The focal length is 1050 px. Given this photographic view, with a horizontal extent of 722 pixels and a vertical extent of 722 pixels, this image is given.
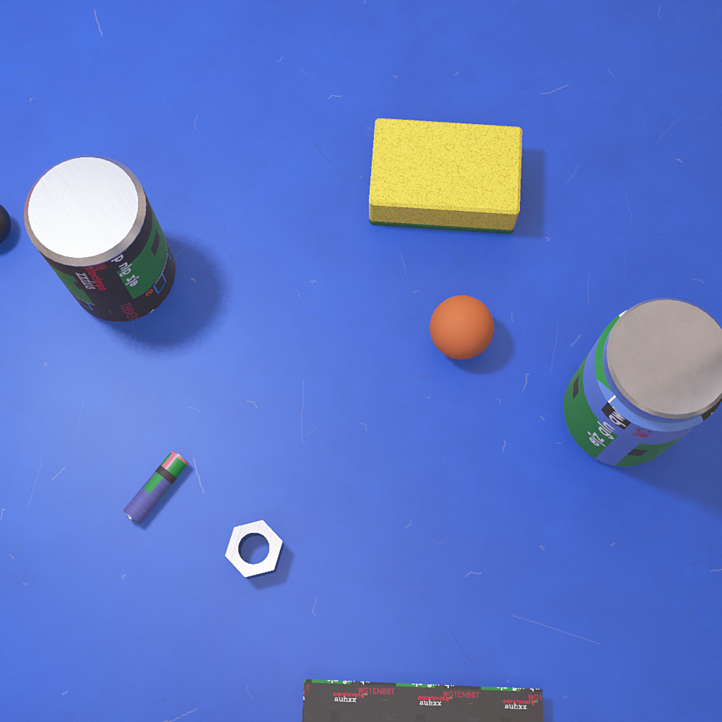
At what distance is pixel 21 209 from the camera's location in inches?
29.59

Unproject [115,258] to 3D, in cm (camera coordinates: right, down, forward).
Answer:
(-14.7, -6.2, 62.8)

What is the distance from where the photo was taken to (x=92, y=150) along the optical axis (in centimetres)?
76.5

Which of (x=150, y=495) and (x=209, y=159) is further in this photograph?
(x=209, y=159)

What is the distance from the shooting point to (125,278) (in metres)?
0.657

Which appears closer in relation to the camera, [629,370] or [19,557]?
[629,370]

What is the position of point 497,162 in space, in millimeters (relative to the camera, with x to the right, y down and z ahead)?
(93, -136, 720)

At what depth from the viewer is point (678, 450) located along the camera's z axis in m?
0.697

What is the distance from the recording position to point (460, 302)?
2.253 feet

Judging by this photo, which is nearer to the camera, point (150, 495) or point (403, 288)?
point (150, 495)

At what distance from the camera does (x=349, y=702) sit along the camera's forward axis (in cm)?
64.0

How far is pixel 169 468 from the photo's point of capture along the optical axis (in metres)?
0.681

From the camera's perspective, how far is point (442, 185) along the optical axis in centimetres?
71.5

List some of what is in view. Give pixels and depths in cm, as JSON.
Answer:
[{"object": "can", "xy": [100, 237], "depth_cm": 62.5}, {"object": "jar", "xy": [645, 382], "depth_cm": 57.9}]

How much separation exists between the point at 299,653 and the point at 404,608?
0.072m

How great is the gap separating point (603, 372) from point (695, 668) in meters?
0.208

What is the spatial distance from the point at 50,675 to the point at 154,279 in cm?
26.0

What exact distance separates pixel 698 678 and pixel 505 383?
0.222 m
